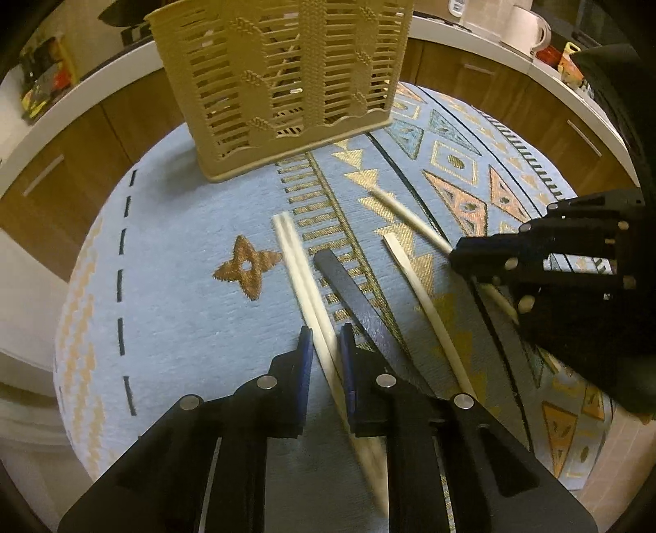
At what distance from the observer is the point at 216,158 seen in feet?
0.525

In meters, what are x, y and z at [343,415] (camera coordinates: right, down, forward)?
(0.008, 0.073, 0.113)

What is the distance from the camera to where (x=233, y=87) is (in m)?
0.117

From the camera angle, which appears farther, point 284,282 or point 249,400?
point 284,282

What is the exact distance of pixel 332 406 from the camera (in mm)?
115

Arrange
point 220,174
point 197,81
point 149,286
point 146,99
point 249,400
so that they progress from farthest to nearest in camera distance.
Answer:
point 146,99
point 220,174
point 149,286
point 197,81
point 249,400

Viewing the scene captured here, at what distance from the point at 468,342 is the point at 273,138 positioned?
0.192m

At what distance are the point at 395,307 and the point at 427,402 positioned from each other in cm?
7.6

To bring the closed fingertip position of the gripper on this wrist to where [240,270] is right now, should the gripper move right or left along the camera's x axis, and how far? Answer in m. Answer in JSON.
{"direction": "left", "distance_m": 0.052}

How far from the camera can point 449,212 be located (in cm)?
16.9

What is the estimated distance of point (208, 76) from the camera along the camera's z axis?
103mm

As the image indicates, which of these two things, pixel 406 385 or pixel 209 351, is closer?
pixel 406 385

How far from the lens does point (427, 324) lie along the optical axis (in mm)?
134

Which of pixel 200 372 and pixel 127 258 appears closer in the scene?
pixel 200 372

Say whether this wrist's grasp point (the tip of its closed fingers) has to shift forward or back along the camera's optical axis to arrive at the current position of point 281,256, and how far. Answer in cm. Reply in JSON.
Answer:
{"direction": "forward", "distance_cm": 1.9}

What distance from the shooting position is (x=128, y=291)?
0.137 meters

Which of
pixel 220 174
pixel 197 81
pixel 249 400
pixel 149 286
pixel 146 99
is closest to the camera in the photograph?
pixel 249 400

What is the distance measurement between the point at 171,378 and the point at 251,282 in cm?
7.7

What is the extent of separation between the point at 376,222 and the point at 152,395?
0.591ft

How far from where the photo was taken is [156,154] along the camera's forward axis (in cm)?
19.8

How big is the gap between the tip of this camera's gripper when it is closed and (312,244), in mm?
57

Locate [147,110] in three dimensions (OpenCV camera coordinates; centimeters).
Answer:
(-28.1, -25.1, 25.6)

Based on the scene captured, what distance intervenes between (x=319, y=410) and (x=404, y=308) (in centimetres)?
7.2

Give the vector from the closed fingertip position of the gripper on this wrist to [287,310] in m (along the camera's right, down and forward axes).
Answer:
(-0.022, -0.014, 0.006)

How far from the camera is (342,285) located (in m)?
0.142

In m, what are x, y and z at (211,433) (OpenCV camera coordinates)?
(-0.036, 0.050, 0.060)

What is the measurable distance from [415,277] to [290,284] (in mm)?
73
